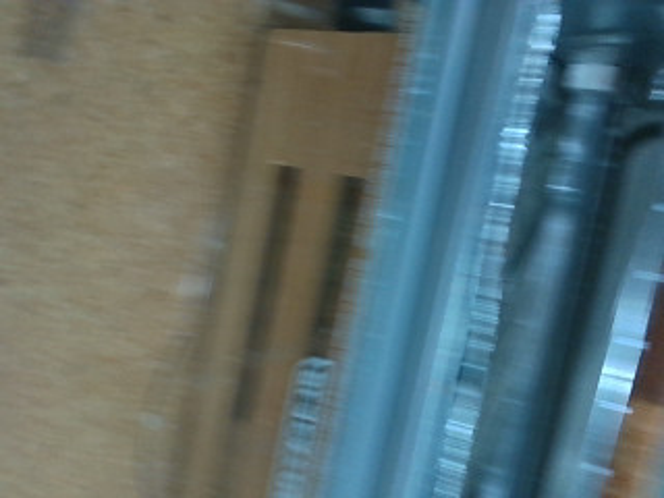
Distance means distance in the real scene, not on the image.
The distance separating the spot at [189, 328] and the spot at [648, 343] is roughly 139 millimetres.
The camera's distance to the spot at [129, 451] comes out to 205 millimetres.
Along the optical axis, the spot at [519, 389] is offset behind the spot at [648, 343] by 125 millimetres.
The spot at [615, 378] appears at a camera distance of 168 millimetres.
The scene depth at the spot at [189, 328] is 213 millimetres.
